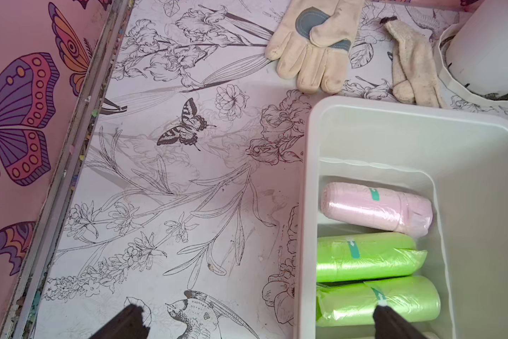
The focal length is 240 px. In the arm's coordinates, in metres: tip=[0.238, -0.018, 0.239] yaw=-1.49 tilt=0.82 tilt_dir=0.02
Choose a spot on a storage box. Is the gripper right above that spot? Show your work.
Storage box: at (410, 138)
Going straight down, the gripper lands at: (249, 291)
Offset right in the picture ≈ 0.171 m
Offset up in the picture ≈ 0.148 m
Picture right, in the arm's axes = (cos(yaw), sin(yaw)) = (cos(-1.49), sin(-1.49)) = (0.081, -0.997)
Picture up, in the arm's axes = (-sin(yaw), cos(yaw)) = (0.997, 0.081)
Move = offset right * picture right + offset up * picture up = 0.171 * (0.081, -0.997) + 0.148 * (0.997, 0.081) = (0.161, -0.158) m
Goal = tip + move = (0.238, -0.018) + (0.161, -0.158) = (0.399, -0.176) m
Distance to move = sqrt(0.161^2 + (-0.158)^2) = 0.226 m
Lined up (within 0.02 m)? 0.226 >= 0.02, so no
